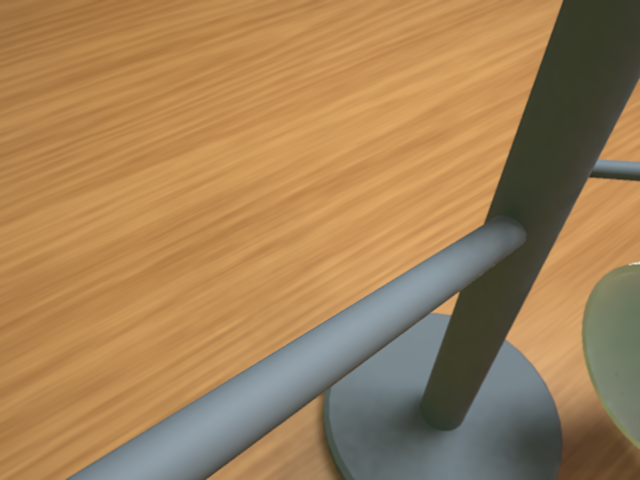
| camera-to-spot at x=627, y=283 distance | 9.3 inches |
| measured depth of the spot at x=364, y=387 | 12.9 inches |
| point-to-point distance the spot at x=633, y=421–the spot at x=444, y=319 | 5.4 inches |
| the spot at x=290, y=316 vs the spot at x=633, y=421 nearer | the spot at x=633, y=421 |
| distance from camera to the spot at x=198, y=391 | 13.3 inches |
| distance from camera to the spot at x=65, y=153 | 18.7 inches |
